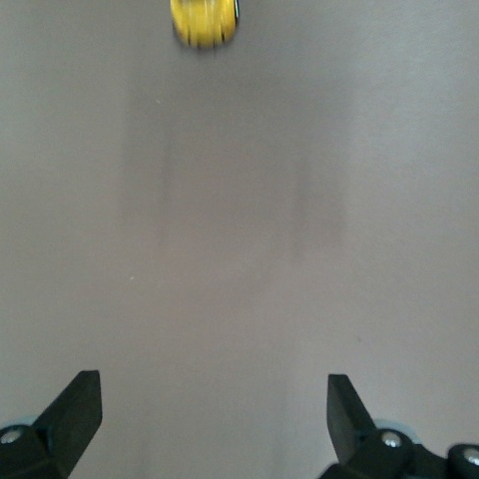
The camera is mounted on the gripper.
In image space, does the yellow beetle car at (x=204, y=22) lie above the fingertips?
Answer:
Yes.
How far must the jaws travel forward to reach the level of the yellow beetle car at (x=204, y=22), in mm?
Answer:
~128 mm.
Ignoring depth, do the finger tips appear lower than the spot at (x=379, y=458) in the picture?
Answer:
No.
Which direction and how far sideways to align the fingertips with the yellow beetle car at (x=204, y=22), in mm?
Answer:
15 mm left.
